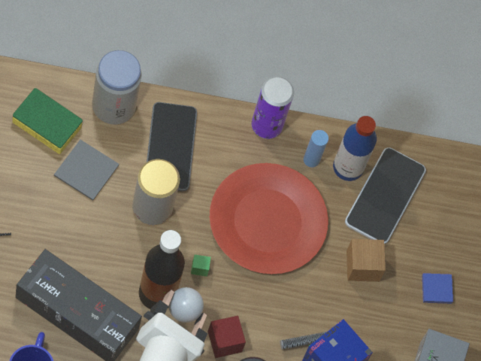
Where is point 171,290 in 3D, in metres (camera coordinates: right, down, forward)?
(-0.104, 0.167, 3.176)

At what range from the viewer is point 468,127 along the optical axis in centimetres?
456.3

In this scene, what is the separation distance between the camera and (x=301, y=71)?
14.986ft

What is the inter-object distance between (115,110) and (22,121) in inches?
5.99

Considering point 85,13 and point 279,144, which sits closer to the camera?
point 279,144

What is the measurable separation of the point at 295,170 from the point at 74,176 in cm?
36.4

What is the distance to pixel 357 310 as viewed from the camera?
3.36 meters

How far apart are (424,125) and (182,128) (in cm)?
121.8

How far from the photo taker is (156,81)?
451.5 cm

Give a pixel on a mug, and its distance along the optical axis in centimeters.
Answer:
(32,351), 318.0 centimeters

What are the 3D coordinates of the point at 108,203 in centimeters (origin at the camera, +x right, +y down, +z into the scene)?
(-21.3, 3.7, 338.0)

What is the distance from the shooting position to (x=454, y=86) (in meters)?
4.60

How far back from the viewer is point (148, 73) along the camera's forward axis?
4520 millimetres

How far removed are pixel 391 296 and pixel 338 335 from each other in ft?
0.89

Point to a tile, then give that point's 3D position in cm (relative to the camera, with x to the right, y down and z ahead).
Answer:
(437, 288), at (31.7, 17.4, 338.2)

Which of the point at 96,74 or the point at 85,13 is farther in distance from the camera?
the point at 85,13

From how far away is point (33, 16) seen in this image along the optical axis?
454.0 centimetres

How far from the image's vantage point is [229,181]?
11.174ft
